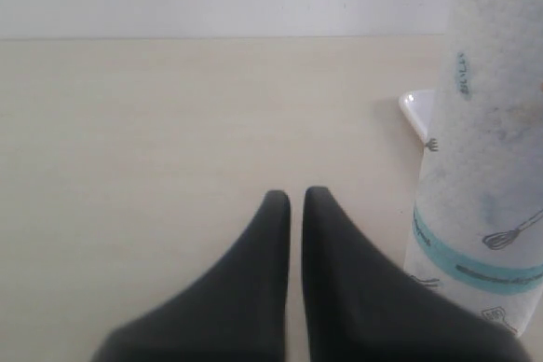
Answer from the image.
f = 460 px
- Which of the paper towel roll and the white tray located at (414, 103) has the smaller distance to the fingertips?
1. the paper towel roll 2. the white tray
- 1. the paper towel roll
- By how much, and which way, is the dark whisk drawing located at (497, 241) off to the side of the gripper?
1. 10 centimeters to the right 2. 10 centimeters to the left
- 1. 10 centimeters to the right
- How far should I advance the hand so its fingertips are level with the dark whisk drawing located at (497, 241)?
1. 9 centimeters 2. 14 centimeters
- 1. 9 centimeters
